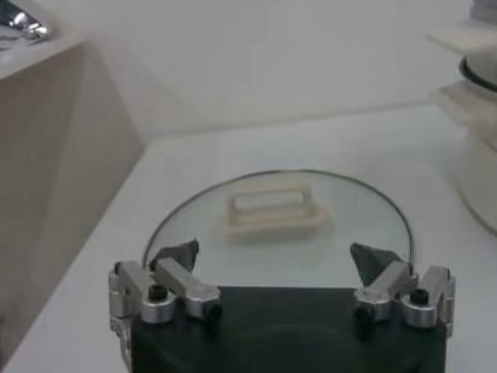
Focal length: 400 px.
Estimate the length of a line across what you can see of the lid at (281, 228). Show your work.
Physical size ≈ 28.7 cm
Edges: (158, 228), (408, 228)
Size in the image = 408 - 158 = 250 px
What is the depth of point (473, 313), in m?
0.319
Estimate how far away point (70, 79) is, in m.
0.707
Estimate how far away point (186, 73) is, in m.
0.693
